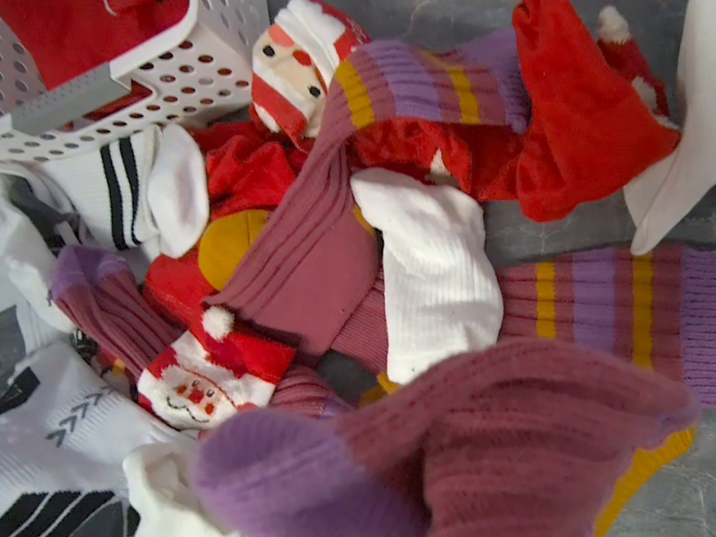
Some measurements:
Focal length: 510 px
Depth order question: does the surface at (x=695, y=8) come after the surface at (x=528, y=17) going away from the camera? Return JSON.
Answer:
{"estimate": false}
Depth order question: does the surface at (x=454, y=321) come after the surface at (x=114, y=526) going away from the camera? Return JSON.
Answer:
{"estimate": false}
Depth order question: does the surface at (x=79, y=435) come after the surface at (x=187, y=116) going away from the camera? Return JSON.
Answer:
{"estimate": false}
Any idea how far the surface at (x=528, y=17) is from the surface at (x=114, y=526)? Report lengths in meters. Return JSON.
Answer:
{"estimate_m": 0.330}
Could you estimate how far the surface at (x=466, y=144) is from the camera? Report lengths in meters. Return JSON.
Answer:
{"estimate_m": 0.273}
